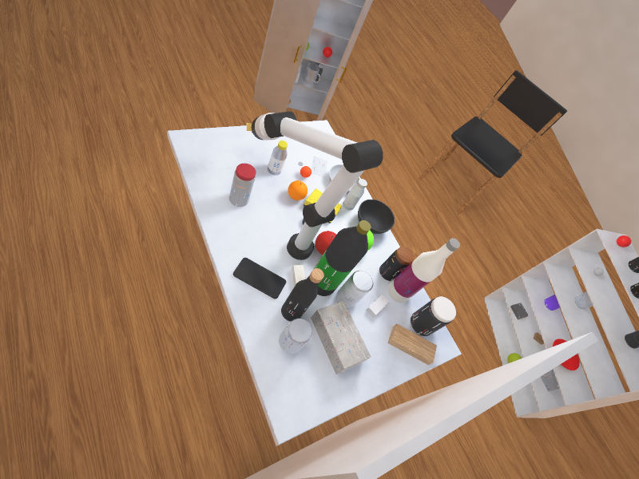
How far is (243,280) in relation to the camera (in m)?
1.077

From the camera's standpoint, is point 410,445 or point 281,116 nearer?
point 410,445

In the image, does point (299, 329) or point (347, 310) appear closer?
point (299, 329)

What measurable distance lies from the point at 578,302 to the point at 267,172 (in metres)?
1.789

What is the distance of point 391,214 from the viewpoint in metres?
1.332

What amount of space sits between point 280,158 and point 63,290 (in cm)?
125.8

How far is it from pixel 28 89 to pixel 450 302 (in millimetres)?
2603

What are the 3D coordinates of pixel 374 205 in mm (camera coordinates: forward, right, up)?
(1352, 190, 118)

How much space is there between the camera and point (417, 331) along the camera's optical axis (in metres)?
1.165

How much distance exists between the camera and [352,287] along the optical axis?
1054 mm

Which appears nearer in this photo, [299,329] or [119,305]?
[299,329]

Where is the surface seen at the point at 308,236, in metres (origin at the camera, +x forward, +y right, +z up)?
(1.098, -0.030, 0.008)

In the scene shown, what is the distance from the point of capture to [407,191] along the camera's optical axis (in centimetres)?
287.4

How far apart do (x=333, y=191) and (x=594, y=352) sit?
5.886 ft

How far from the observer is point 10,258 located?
69.76 inches

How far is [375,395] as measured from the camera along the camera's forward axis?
3.390 ft

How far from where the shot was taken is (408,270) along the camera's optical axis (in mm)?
1122
